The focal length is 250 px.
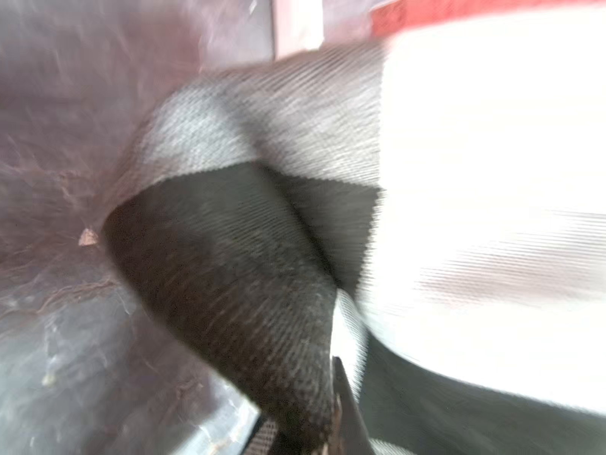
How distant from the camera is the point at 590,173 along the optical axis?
0.056m

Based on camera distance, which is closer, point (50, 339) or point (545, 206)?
point (545, 206)

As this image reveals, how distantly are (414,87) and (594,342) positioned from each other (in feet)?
0.274

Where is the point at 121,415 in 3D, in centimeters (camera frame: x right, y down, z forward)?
(-10.5, 10.2, 15.6)

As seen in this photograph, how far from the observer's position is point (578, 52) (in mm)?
51

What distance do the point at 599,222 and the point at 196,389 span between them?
0.238 m

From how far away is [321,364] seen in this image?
7.1cm

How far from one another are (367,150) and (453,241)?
0.116 ft

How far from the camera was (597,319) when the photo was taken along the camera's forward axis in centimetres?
6.5

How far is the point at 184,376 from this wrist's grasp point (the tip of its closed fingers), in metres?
0.140

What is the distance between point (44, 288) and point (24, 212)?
1.33 inches

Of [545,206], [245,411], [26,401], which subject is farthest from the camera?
[245,411]

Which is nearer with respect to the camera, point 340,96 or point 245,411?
point 340,96

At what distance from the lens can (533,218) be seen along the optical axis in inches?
2.49

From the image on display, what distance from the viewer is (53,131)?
0.428ft

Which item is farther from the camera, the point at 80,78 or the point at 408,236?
the point at 80,78

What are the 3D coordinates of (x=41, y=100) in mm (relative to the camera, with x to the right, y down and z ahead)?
(-121, -55, 127)

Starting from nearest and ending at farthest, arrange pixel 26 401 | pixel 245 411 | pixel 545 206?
1. pixel 545 206
2. pixel 26 401
3. pixel 245 411

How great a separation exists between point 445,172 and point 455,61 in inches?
0.96

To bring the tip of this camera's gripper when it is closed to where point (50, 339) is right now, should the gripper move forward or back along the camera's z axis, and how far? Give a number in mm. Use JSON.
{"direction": "forward", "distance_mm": 35}

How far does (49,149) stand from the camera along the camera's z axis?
12.9cm

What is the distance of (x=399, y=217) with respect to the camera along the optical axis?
7.4 cm

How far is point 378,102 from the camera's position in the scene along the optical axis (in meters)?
0.064

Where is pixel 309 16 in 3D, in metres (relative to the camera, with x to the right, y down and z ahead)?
(0.007, -0.205, 0.264)

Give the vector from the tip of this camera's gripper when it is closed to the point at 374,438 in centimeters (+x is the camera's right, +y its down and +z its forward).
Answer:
(2.8, 4.7, 2.8)

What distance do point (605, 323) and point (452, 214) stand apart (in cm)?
4.9

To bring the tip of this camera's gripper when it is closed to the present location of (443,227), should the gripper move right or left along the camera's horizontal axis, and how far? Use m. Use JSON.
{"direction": "right", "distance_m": 0.034}
